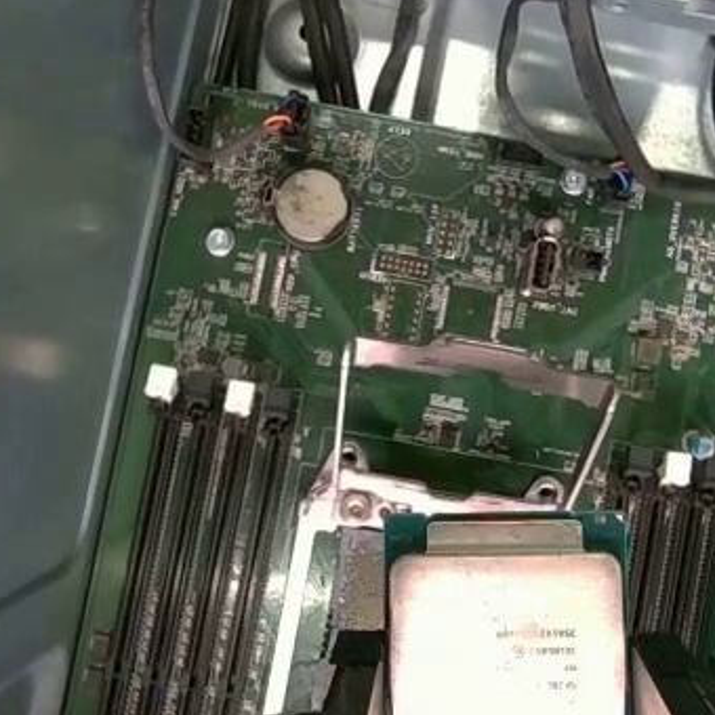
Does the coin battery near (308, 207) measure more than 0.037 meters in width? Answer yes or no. no
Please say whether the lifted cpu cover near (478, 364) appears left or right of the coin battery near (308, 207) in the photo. right
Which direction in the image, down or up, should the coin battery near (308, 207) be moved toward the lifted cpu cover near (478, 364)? down
